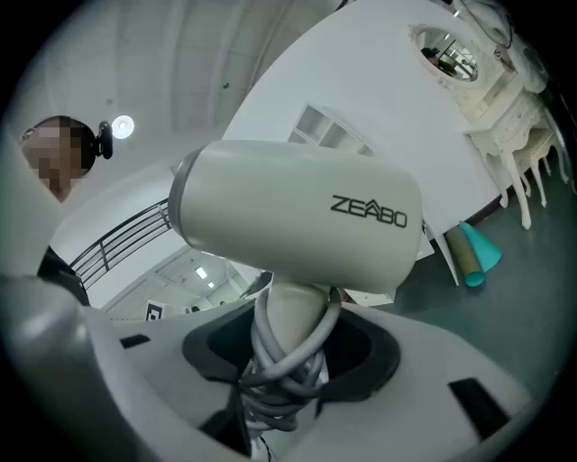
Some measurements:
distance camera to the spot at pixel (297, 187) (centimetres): 6.7
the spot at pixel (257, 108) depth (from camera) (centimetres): 153.0
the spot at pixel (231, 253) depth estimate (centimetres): 8.3
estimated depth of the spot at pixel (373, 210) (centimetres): 6.2
